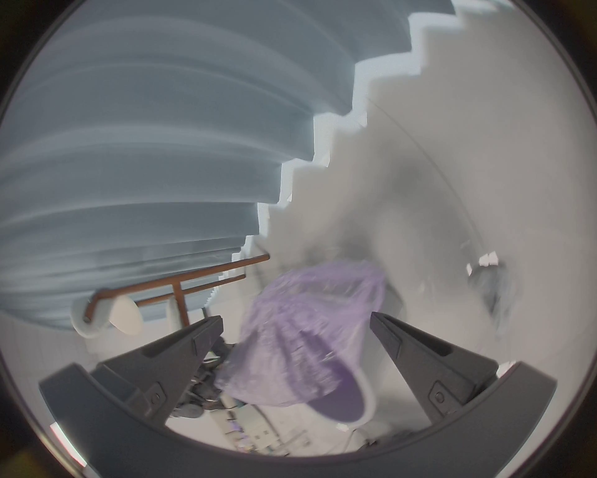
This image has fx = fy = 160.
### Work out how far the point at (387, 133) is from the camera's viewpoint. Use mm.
Roughly 277 millimeters from the viewpoint.

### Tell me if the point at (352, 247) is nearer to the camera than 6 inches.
no

